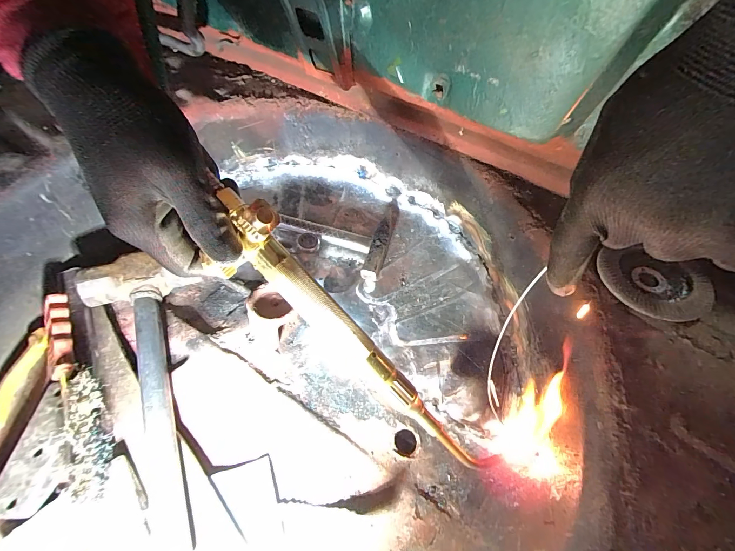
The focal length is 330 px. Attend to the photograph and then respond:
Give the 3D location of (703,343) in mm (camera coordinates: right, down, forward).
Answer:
(270, 55, 268)

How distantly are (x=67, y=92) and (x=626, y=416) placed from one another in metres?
0.406

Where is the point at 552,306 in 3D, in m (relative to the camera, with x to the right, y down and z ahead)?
(0.176, 0.030, 0.318)

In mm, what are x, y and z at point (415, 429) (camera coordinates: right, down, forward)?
(53, 168, 365)

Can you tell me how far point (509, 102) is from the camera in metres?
0.316

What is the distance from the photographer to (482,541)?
0.292 meters

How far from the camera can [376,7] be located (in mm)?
320

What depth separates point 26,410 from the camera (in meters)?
0.375

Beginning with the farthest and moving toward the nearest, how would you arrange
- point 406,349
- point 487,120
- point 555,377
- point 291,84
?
point 291,84
point 406,349
point 487,120
point 555,377

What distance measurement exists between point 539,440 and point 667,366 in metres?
0.120

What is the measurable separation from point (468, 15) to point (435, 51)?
1.70 inches

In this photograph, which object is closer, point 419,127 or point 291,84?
point 419,127

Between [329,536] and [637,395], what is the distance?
0.946 ft

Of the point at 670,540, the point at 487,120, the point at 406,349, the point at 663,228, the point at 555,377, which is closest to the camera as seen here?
the point at 663,228

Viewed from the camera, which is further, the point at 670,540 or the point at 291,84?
the point at 291,84

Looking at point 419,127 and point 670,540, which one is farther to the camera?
point 419,127

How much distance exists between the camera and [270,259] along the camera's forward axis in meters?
0.250

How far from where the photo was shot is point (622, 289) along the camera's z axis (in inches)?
11.12

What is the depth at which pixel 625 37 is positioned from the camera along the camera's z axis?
237 millimetres

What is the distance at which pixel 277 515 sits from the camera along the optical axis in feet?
1.039

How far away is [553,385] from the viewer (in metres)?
0.306

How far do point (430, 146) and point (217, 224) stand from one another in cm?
30.4

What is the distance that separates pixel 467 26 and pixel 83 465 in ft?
1.651
